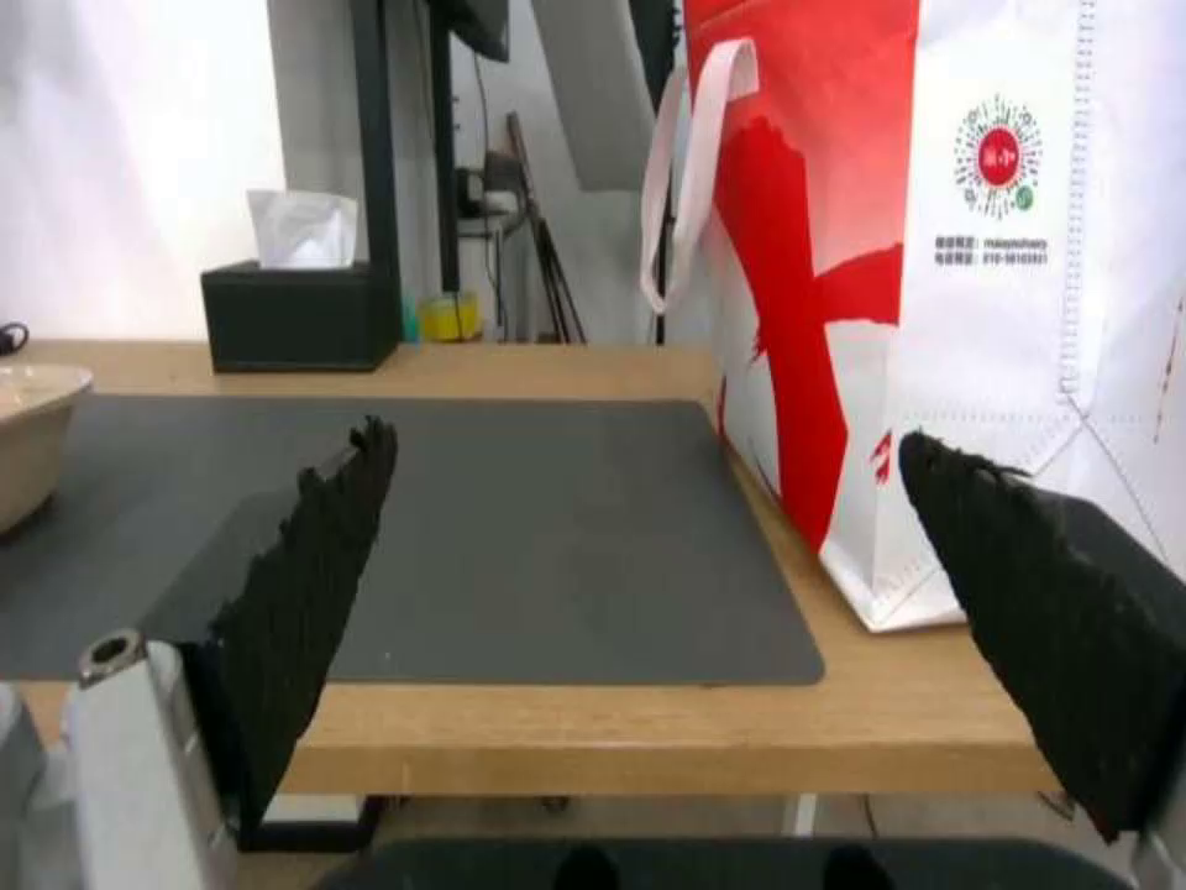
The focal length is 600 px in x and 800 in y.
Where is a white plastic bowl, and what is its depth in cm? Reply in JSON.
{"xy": [38, 422], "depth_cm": 39.6}
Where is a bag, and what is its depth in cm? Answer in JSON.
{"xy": [933, 202], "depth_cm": 30.0}
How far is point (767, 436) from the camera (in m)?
0.391
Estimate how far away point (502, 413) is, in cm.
63.3
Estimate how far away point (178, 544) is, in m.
0.411
